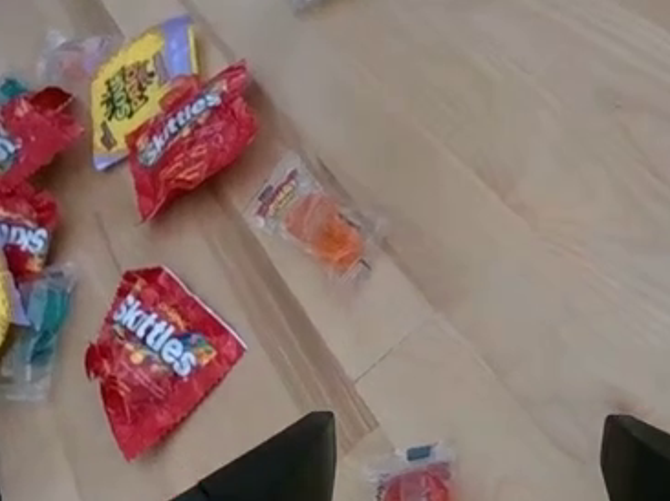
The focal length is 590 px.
**Which sideways error, right or left from the camera's view, does the gripper have when the red candy packet seen at (163,353) is the reference?**
right

**Which way should the yellow packet seen at (154,59) slide to get closer to the centre of the photo, right or left?**
right

**With respect to the red candy packet seen at (163,353), does a rightward slide of the gripper in the camera image move it away from it or toward it?**
away from it

